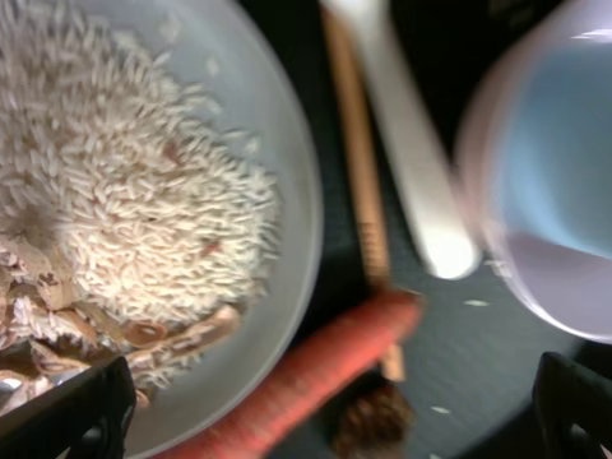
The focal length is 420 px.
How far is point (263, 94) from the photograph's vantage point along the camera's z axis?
143 millimetres

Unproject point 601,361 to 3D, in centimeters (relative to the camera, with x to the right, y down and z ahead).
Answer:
(14.1, 6.3, 18.6)

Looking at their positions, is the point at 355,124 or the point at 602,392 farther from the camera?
the point at 355,124

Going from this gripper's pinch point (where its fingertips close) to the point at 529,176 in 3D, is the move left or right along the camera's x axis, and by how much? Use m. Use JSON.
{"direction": "right", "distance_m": 0.066}

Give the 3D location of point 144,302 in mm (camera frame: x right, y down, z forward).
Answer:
(-57, 26, 151)

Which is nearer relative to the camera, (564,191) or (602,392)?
(602,392)

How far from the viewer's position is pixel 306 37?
5.60 inches

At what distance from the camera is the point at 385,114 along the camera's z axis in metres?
0.144

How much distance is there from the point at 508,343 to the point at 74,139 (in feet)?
0.623

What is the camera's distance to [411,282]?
0.563ft

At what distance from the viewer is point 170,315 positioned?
155mm

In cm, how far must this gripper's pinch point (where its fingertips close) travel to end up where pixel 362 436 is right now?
9.5

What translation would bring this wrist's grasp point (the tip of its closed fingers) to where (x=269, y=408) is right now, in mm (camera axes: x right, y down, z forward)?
(-20, 32, 57)

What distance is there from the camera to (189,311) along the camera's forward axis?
0.157 meters

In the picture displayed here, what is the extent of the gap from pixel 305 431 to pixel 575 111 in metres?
0.165

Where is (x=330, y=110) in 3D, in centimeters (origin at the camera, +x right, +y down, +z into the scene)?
(0.9, -4.3, 15.0)

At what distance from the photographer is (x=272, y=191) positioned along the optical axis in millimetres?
151

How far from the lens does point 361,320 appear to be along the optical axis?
15.2 cm

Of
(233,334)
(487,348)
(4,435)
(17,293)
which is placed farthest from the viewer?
(487,348)

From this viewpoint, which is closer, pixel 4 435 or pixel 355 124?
pixel 4 435

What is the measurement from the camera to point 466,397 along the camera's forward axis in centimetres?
19.1

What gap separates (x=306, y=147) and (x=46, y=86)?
80 millimetres

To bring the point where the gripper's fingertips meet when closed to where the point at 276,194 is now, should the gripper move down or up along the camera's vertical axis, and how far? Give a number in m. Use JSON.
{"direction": "up", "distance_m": 0.047}

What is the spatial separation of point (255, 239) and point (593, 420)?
114 millimetres

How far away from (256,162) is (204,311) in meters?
0.059

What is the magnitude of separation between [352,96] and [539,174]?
67 mm

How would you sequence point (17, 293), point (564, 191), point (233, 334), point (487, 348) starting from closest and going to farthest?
point (564, 191), point (17, 293), point (233, 334), point (487, 348)
